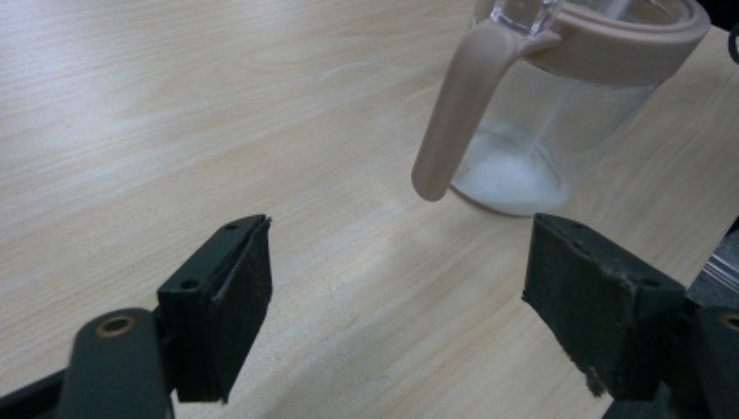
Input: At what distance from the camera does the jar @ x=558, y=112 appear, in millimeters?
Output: 146 millimeters
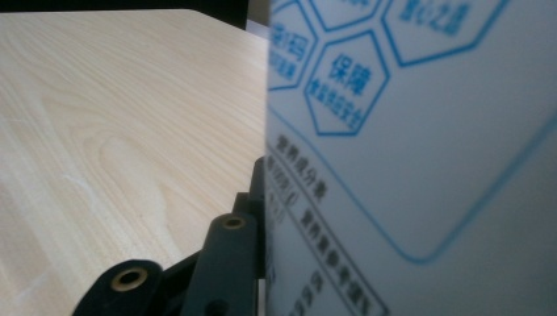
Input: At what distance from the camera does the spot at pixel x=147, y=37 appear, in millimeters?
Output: 428 millimeters
